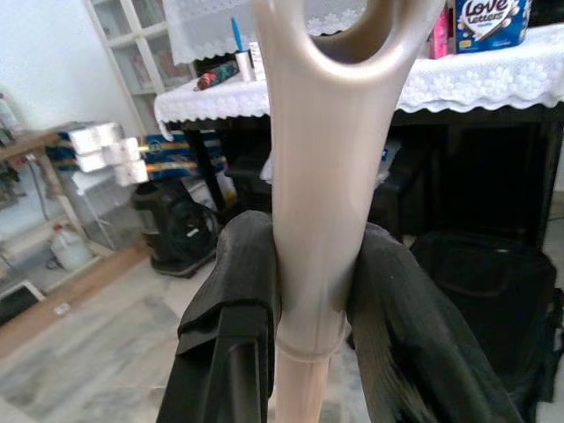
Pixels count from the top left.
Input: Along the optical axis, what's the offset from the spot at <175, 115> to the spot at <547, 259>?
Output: approximately -51.7 centimetres
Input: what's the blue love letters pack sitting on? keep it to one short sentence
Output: it's on a table covered with a white lacy cloth.
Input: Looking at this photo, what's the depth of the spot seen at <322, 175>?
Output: approximately 6.7 centimetres
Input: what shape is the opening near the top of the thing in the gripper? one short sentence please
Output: it's a rounded, oval hole.
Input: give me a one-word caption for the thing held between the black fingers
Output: handle
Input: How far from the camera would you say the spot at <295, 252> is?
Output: approximately 7.9 centimetres
